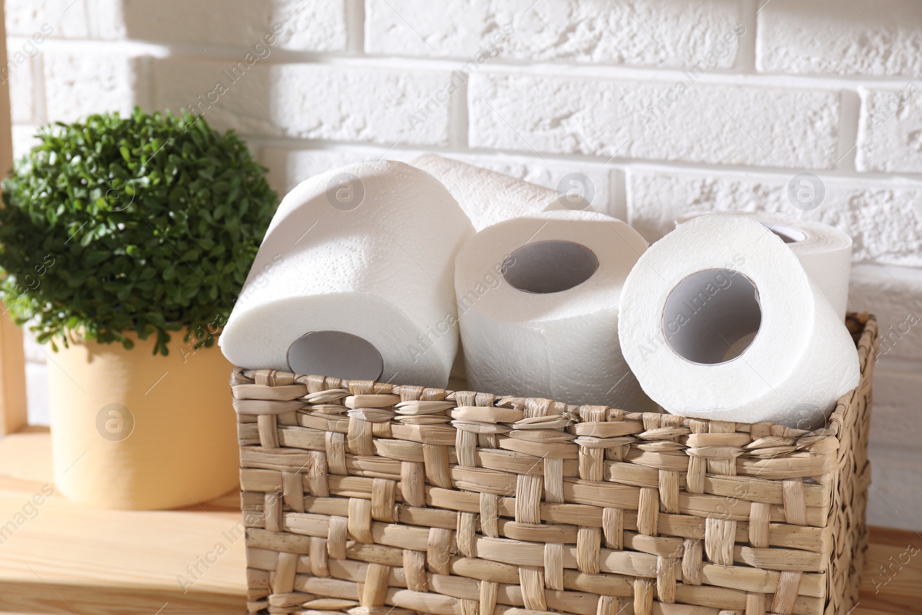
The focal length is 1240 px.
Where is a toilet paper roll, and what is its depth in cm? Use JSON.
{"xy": [355, 279], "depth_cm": 56.1}
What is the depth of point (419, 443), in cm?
56.7
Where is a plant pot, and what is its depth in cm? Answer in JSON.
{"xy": [142, 424], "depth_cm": 70.2}
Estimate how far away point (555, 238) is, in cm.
59.5
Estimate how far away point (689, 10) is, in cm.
70.1
